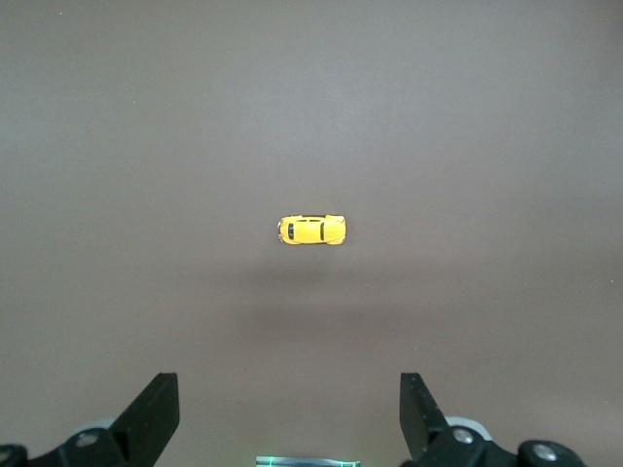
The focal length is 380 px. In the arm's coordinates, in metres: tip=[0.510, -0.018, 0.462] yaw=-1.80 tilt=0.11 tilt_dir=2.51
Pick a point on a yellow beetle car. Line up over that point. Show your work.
Yellow beetle car: pixel (299, 229)
Going straight down, the gripper lands at: (320, 222)
Error right in the image ~ -0.033 m
Error up in the image ~ -0.009 m
Image right, in the arm's axes = (cos(yaw), sin(yaw)) = (cos(-1.80), sin(-1.80)) = (-0.227, -0.974)
Image up, in the arm's axes = (-sin(yaw), cos(yaw)) = (0.974, -0.227)
Move = error right * image right + error up * image up = -0.033 * (-0.227, -0.974) + (-0.009) * (0.974, -0.227) = (-0.001, 0.034) m
New position = tip + move = (0.510, -0.018) + (-0.001, 0.034) = (0.509, 0.016) m
Distance to move = sqrt((-0.001)**2 + 0.034**2) = 0.034 m
Already lined up (within 0.02 m)? 0.034 >= 0.02, so no
